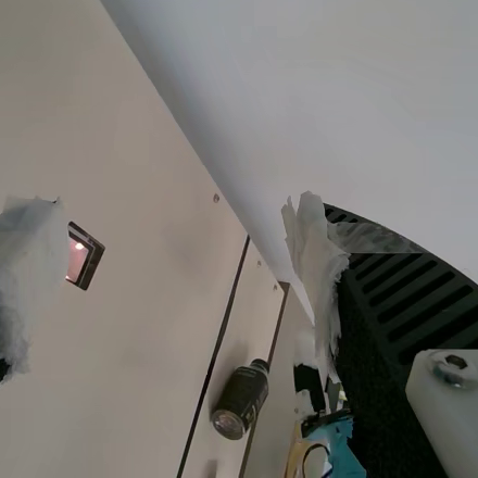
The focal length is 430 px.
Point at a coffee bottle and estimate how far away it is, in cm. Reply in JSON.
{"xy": [242, 401], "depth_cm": 74.8}
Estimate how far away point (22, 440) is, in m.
0.394
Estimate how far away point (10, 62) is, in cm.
34.4
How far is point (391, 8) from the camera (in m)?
0.394
